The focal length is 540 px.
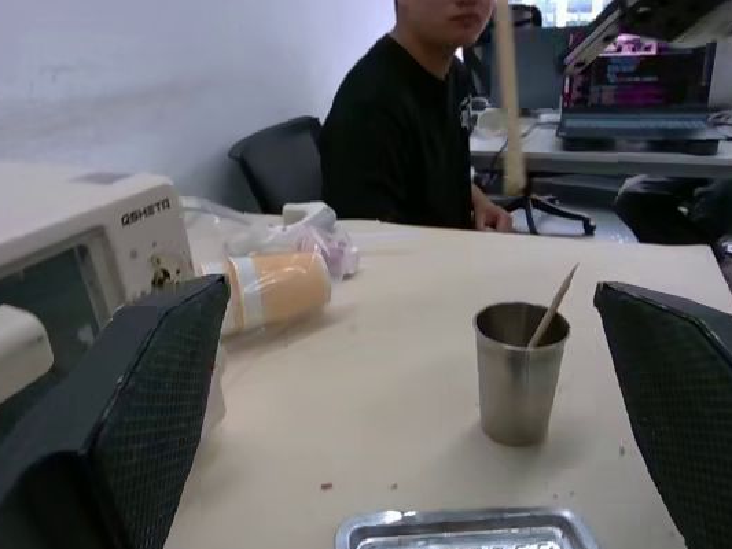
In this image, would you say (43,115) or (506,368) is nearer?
(506,368)

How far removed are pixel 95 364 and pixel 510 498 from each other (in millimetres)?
303

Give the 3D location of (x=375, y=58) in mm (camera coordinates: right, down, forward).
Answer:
(16, -379, 939)

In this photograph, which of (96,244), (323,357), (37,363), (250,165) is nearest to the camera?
(37,363)

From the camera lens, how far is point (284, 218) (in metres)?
0.797

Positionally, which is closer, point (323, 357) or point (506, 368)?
point (506, 368)

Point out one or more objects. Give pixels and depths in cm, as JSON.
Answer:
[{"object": "person", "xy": [412, 113], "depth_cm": 92.0}]

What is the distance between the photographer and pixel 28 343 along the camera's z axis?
194 millimetres

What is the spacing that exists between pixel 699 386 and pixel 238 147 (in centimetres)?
97.8

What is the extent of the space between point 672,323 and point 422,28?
924 millimetres

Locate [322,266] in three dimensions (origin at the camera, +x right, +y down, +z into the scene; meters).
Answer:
(-0.041, -0.007, 0.503)

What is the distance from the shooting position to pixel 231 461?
36.7cm

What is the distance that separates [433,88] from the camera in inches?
37.08

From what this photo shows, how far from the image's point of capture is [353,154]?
0.928m

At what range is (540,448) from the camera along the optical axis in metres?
0.356

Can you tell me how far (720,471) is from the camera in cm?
6.8

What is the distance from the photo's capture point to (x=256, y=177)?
3.199 ft

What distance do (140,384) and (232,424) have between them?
0.357 metres
